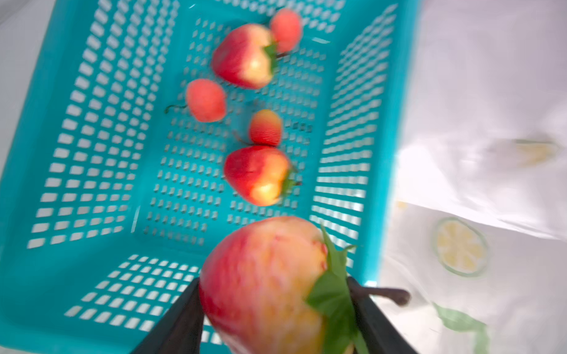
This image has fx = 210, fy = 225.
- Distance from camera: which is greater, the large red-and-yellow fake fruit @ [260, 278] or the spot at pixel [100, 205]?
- The spot at pixel [100, 205].
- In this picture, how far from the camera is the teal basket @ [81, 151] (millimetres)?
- Roughly 163 millimetres.
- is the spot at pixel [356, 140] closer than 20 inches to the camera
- Yes.
